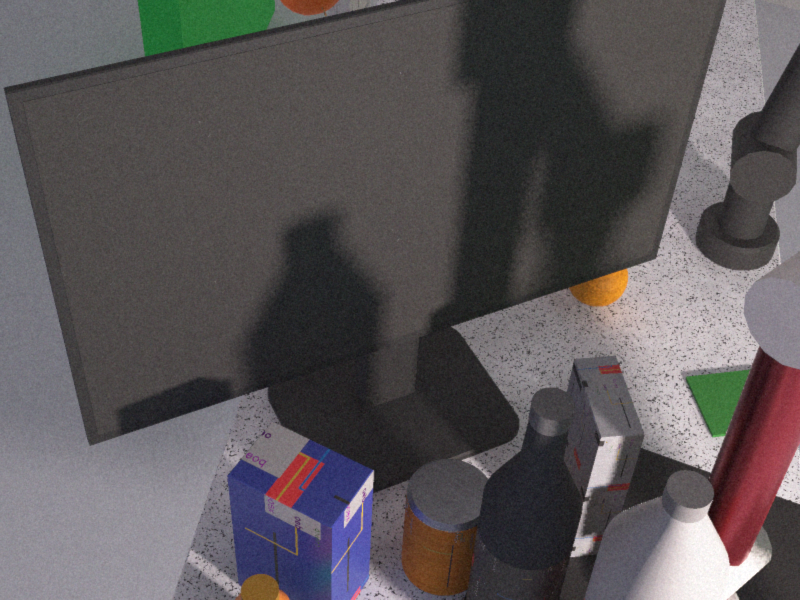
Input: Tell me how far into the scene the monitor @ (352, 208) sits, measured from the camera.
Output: 95.4 cm
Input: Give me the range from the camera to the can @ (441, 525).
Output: 95.6 cm
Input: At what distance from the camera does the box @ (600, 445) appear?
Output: 94.8 cm
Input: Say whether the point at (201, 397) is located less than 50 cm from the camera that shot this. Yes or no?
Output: No
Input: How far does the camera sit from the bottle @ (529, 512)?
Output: 84.8 cm
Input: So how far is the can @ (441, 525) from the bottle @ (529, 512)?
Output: 12.8 cm
